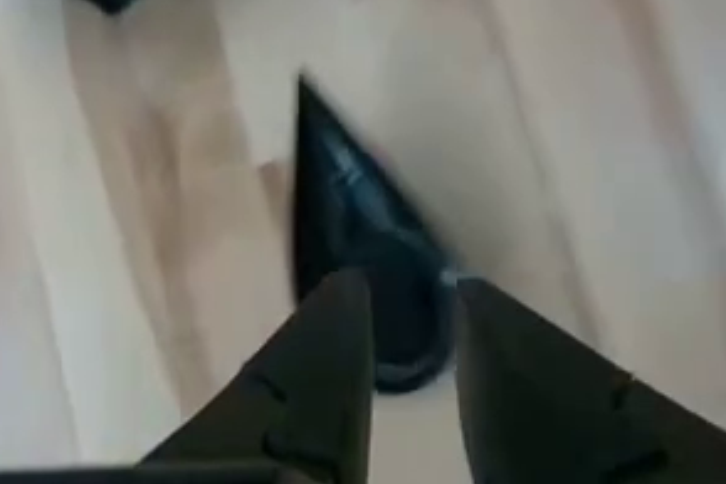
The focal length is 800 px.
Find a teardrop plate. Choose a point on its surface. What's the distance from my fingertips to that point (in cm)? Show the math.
Where the fingertips would meet: at (419, 309), depth: about 11.0 cm
Teardrop plate: at (364, 240), depth: about 24.4 cm
Ahead = object depth - fingertip depth = 24.4 - 11.0 = 13.4 cm
Right of the fingertips: about -0.4 cm
Down from the fingertips: about 0.3 cm
Total distance = sqrt(ahead^2 + right^2 + down^2) = sqrt(13.4^2 + (-0.4)^2 + 0.3^2) = 13.4 cm
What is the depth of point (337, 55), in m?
0.259
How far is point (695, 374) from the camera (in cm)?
22.2
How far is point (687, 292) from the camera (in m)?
0.224
